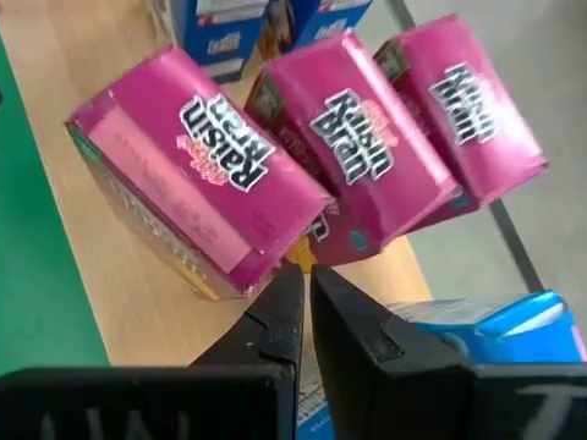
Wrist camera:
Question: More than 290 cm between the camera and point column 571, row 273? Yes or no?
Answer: no

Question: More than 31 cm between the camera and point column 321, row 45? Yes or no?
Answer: no

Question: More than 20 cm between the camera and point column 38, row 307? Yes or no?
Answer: yes

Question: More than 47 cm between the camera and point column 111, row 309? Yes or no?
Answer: no

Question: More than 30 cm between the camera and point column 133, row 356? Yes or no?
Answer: no

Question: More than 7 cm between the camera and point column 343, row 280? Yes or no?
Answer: yes

